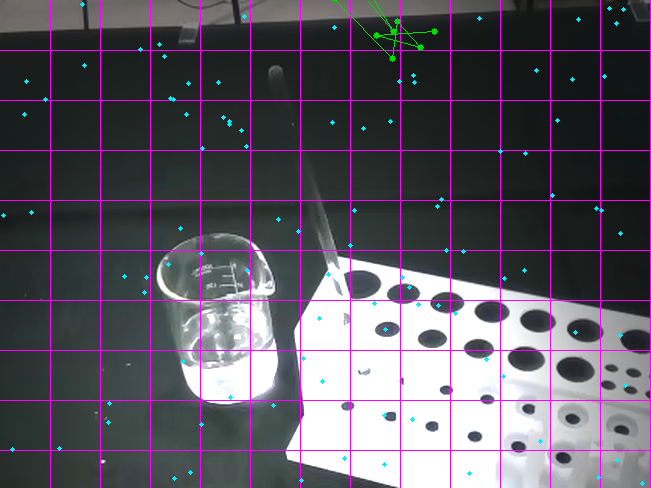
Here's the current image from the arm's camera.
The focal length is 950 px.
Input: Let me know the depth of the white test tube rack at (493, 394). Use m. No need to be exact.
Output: 0.56
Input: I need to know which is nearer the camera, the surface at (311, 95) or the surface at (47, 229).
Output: surface at (47, 229)
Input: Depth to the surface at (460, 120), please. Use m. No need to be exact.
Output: 0.89
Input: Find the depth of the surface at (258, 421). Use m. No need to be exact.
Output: 0.64
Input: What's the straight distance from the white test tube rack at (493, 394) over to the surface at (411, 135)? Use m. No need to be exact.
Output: 0.38
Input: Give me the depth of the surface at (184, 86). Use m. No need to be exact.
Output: 0.97
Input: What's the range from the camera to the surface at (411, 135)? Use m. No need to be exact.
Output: 0.88
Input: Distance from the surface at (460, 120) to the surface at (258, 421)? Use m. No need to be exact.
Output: 0.39
